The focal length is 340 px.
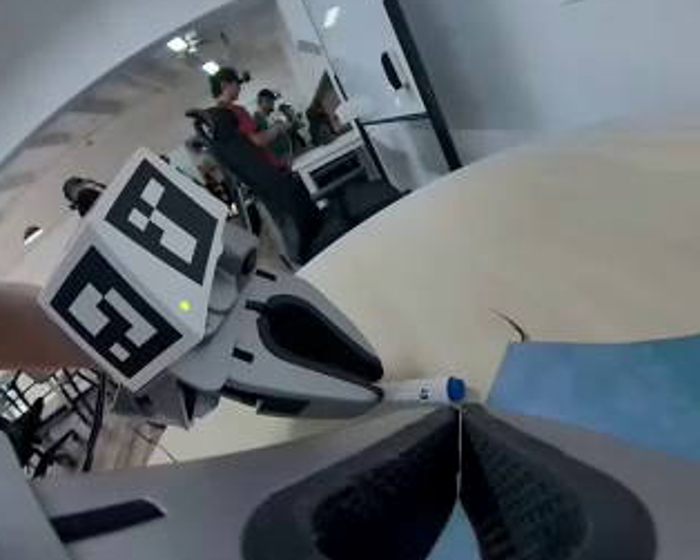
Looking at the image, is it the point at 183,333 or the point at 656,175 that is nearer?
the point at 183,333

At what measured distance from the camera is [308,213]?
1.650 m

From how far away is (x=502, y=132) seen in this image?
111.6cm

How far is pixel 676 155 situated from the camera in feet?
0.877

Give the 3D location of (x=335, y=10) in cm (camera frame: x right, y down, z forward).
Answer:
(-13.3, -111.7, 119.2)

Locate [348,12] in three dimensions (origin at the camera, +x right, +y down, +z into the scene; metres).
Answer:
(-0.067, -0.983, 1.053)

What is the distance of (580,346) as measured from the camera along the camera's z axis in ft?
0.574

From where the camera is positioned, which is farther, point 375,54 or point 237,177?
point 237,177

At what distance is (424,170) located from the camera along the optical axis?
7.925 feet

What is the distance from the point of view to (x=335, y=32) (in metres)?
1.361

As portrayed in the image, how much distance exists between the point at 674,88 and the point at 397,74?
2.516 ft

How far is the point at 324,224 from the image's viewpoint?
1610 millimetres

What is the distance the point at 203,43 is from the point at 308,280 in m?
5.472

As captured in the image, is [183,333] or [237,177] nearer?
[183,333]

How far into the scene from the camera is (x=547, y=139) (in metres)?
0.540

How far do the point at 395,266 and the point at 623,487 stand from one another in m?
0.376

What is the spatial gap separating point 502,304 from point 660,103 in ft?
2.199

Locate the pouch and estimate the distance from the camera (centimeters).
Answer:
(654, 391), 12.3 centimeters
